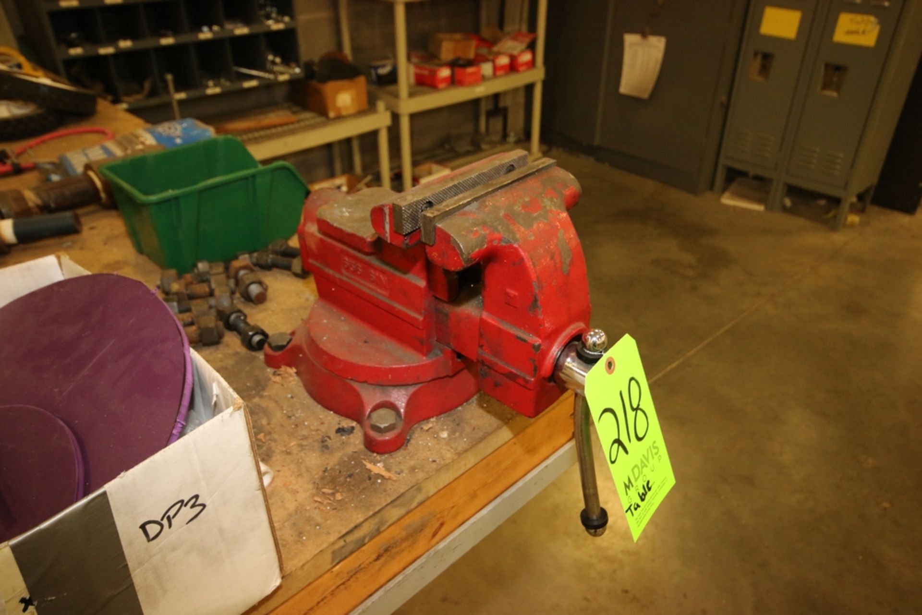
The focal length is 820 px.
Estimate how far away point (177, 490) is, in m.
0.555
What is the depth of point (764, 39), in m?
2.123
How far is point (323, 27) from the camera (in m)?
2.271
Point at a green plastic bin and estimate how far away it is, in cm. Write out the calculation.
Pixel: (205, 201)
Opposite edges: (116, 203), (302, 201)
Apparent span = √((302 − 116)² + (203 − 201)²) = 186 px
Real span ≈ 23.4 cm
Distance = focal length × real span ÷ apparent span = 820 × 23.4 ÷ 186 = 103.2 cm
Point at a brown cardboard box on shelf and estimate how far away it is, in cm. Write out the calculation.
Pixel: (334, 97)
Opposite edges: (296, 101), (367, 95)
Apparent span = √((367 − 296)² + (101 − 95)²) = 71 px
Real span ≈ 17.6 cm
Distance = focal length × real span ÷ apparent span = 820 × 17.6 ÷ 71 = 203.3 cm
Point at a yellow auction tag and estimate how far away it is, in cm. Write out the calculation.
Pixel: (630, 432)
Opposite edges: (613, 346), (643, 530)
Apparent span = √((643 − 613)² + (530 − 346)²) = 186 px
Real span ≈ 15.5 cm
Distance = focal length × real span ÷ apparent span = 820 × 15.5 ÷ 186 = 68.3 cm
